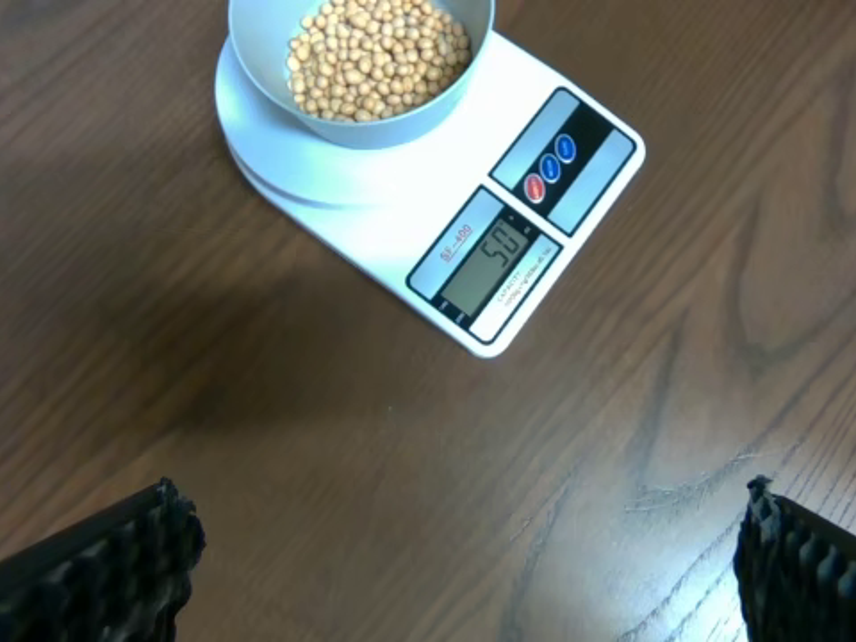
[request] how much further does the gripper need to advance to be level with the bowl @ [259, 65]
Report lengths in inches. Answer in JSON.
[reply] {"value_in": 8.6}
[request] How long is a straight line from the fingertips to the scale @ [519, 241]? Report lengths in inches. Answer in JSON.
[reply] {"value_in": 8.9}
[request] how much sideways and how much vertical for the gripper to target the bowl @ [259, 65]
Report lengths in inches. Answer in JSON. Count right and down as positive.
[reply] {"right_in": -3.8, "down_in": -2.4}
